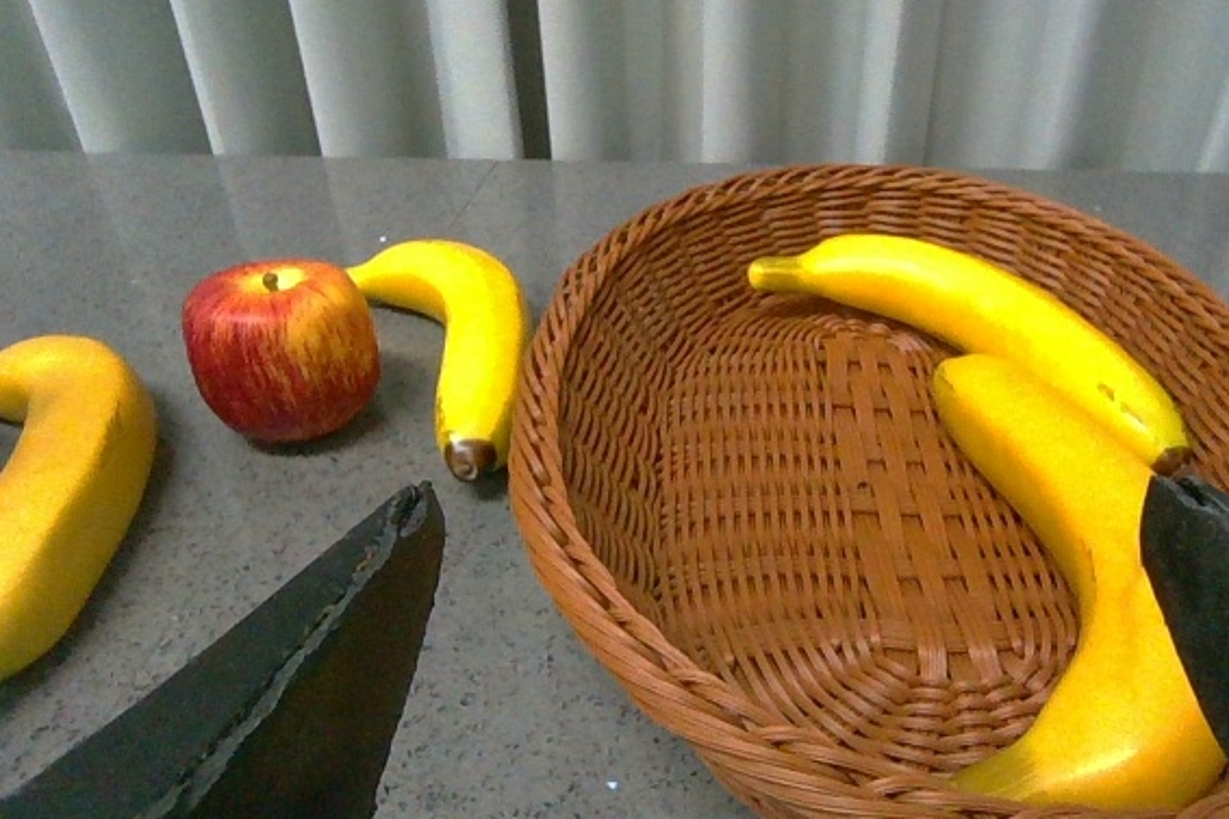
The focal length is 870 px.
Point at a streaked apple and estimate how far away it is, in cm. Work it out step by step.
Position in the image: (276, 331)
Edge pixels: (265, 261), (300, 440)
Apparent span = √((300 − 265)² + (440 − 261)²) = 182 px
True span ≈ 7.4 cm
Distance from the camera = focal length × true span / apparent span = 870 × 7.4 / 182 = 35.4 cm
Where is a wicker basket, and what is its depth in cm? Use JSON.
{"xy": [754, 524], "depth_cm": 30.1}
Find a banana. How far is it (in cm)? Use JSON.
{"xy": [74, 476], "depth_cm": 29.1}
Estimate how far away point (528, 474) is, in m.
0.24
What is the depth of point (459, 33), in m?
0.61
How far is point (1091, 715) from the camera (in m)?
0.20
